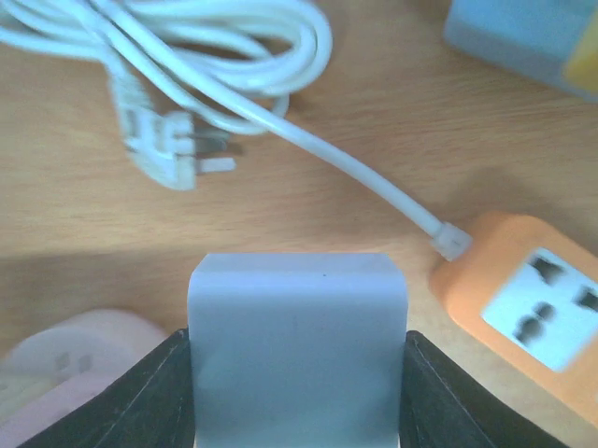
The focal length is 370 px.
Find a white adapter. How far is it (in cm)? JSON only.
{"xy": [297, 333], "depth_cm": 8.4}
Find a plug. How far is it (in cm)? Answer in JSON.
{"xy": [519, 291], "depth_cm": 13.3}
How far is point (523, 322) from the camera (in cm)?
13.3
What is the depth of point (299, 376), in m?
0.086
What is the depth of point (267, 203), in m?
0.178
